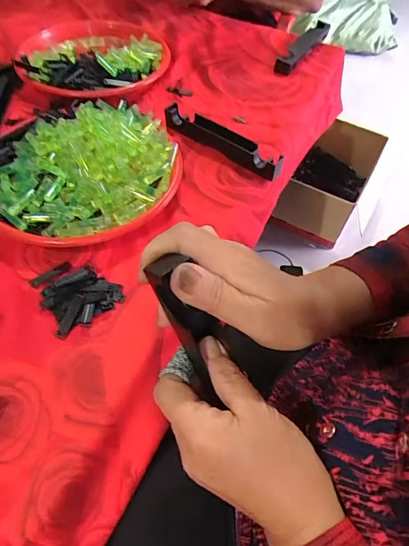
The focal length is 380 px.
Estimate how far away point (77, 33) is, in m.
0.623
